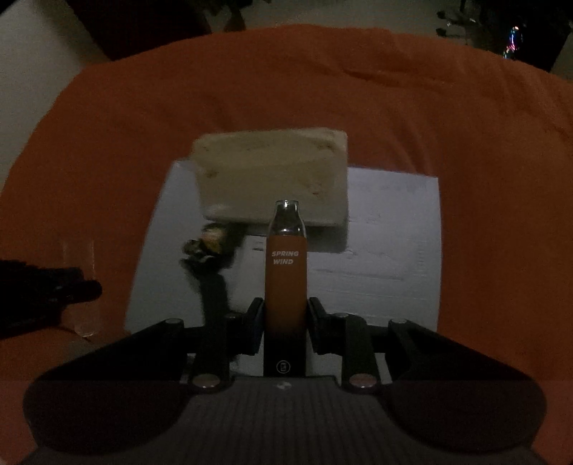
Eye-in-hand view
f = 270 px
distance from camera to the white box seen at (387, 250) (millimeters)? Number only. 256
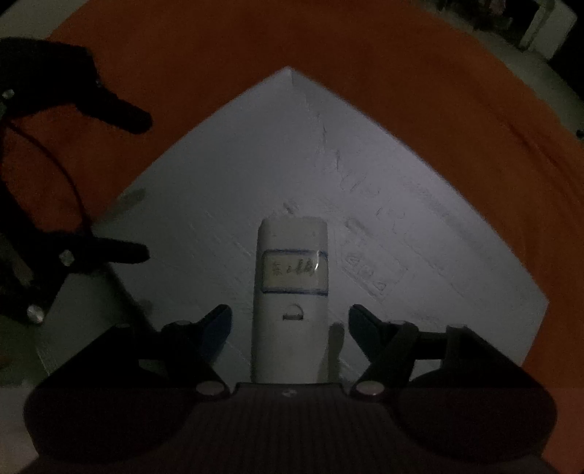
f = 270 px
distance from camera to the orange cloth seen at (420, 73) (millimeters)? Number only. 313
